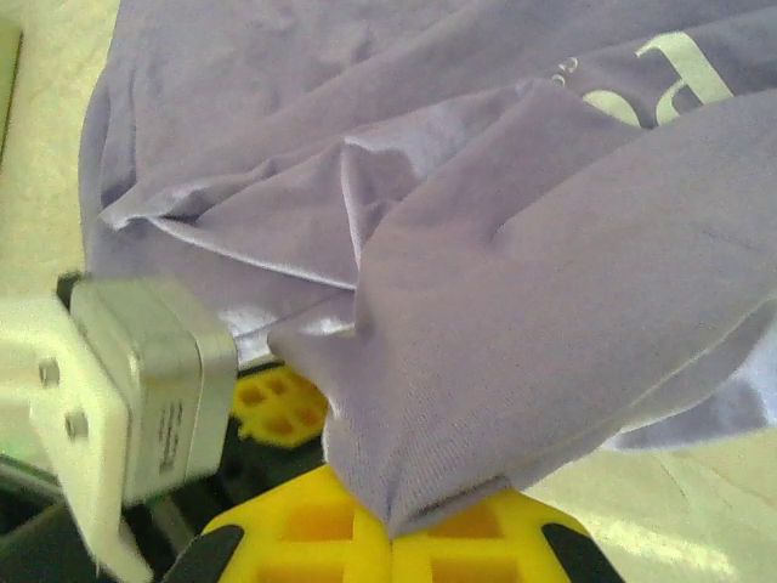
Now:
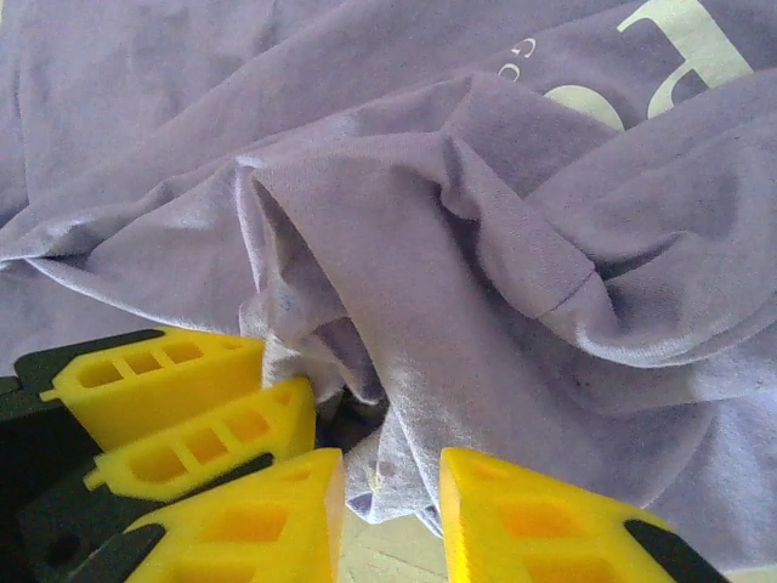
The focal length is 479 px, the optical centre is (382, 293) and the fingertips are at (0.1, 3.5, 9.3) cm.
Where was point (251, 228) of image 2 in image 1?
[351, 195]
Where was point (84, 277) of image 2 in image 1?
[198, 232]
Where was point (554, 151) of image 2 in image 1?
[587, 137]
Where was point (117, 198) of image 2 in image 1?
[229, 171]
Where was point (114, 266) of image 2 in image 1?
[225, 224]
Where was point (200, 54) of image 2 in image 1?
[302, 61]
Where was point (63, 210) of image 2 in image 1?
[183, 179]
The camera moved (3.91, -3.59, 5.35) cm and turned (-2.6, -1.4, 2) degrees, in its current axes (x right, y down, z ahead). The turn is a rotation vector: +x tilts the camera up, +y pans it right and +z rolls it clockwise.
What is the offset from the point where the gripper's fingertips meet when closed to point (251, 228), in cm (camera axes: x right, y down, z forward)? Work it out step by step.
Same point in image 1: (351, 195)
Lens distortion: small
Without the rotation = (351, 195) rotated by (2.6, 1.4, -2) degrees = (359, 173)
Parallax in x = 359 - 251 = 108 px
Pixels from centre = 359 - 382 = -23 px
Depth = (focal length · move right - pixels from centre · move ahead) / parallax = (479 · 3.91 - (-23) · 5.35) / 108 = (1872.89 - (-123.05)) / 108 = 1995.94 / 108 = 18.5 cm
Right of the camera = (x - centre x) · depth / focal length = (251 - 382) · 18.5 / 479 = -5.1 cm
Down from the camera = (y - centre y) · depth / focal length = (228 - 293) · 18.5 / 479 = -2.5 cm
From the fingertips = (right, down, depth) - fingertips = (-5.1, -2.5, 18.5) - (0.1, 3.5, 9.3) = (-5.2, -6.0, 9.2) cm
Between the fingers? no
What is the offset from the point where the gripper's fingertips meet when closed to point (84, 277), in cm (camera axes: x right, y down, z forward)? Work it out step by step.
Same point in image 1: (198, 232)
Lens distortion: small
Without the rotation = (198, 232) rotated by (2.6, 1.4, -2) degrees = (208, 217)
Parallax in x = 208 - 84 = 124 px
Pixels from centre = 208 - 382 = -174 px
Depth = (focal length · move right - pixels from centre · move ahead) / parallax = (479 · 3.91 - (-174) · 5.35) / 124 = (1872.89 - (-930.9)) / 124 = 2803.79 / 124 = 22.6 cm
Right of the camera ≈ -14.3 cm
Down from the camera ≈ -0.7 cm
From the fingertips = (right, down, depth) - fingertips = (-14.3, -0.7, 22.6) - (0.1, 3.5, 9.3) = (-14.4, -4.2, 13.3) cm
Between the fingers? no
